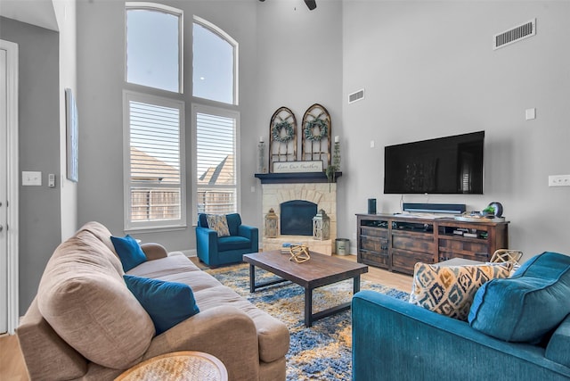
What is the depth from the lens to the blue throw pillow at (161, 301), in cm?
125.4
